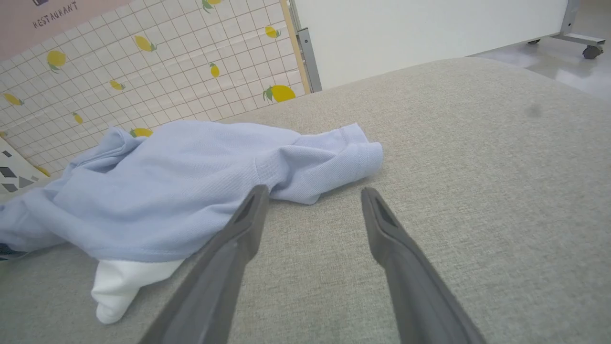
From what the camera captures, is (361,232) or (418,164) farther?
(418,164)

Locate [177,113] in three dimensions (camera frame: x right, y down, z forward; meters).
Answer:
(-0.499, -0.216, 0.903)

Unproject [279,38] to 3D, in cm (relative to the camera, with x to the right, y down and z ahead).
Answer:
(-9.0, -43.7, 78.0)

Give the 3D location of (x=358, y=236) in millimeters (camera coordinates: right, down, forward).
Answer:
(36, 46, 164)

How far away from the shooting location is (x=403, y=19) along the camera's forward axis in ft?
3.069

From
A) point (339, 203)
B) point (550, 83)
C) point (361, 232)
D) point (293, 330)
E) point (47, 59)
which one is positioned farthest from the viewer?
point (47, 59)

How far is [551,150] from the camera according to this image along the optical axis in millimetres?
187

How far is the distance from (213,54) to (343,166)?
801 millimetres

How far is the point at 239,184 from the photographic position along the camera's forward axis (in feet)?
0.631

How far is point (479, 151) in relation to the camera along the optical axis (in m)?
0.200

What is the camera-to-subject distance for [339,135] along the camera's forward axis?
24.2 cm

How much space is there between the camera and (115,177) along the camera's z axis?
246 millimetres

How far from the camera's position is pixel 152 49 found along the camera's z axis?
0.765 metres

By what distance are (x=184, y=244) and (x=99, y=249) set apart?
0.063 metres

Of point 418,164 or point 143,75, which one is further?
point 143,75

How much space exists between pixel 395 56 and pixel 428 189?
102.3 cm

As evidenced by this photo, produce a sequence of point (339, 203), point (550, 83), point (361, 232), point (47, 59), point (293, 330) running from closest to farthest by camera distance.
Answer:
point (293, 330)
point (361, 232)
point (339, 203)
point (550, 83)
point (47, 59)

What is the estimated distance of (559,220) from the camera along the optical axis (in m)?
0.144

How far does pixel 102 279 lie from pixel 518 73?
485 mm

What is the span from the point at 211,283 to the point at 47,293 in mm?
253

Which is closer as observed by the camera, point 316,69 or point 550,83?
point 550,83

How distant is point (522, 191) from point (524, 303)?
0.082 metres

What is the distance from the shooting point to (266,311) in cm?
14.3
